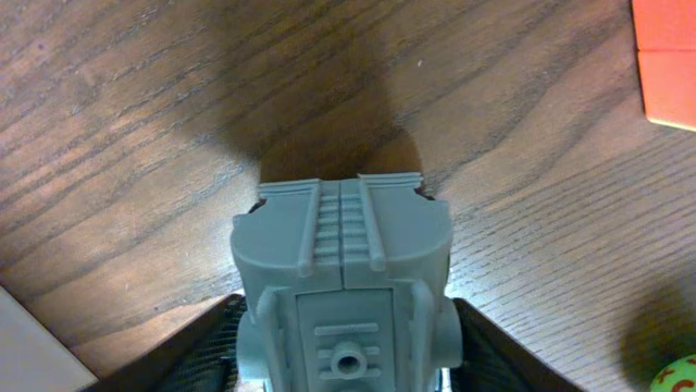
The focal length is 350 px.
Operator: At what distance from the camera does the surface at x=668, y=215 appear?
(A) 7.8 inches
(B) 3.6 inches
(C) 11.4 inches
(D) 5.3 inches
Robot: (D) 5.3 inches
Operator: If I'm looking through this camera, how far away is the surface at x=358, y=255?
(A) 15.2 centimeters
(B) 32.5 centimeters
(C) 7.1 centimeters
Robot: (C) 7.1 centimeters
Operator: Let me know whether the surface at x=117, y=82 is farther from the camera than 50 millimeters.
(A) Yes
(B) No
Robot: (A) Yes
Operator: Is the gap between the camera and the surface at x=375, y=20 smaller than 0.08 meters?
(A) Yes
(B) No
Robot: (B) No
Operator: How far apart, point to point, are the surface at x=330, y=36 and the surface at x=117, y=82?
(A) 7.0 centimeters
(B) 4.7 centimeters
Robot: (A) 7.0 centimeters
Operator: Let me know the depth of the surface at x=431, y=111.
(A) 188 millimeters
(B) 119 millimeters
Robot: (B) 119 millimeters
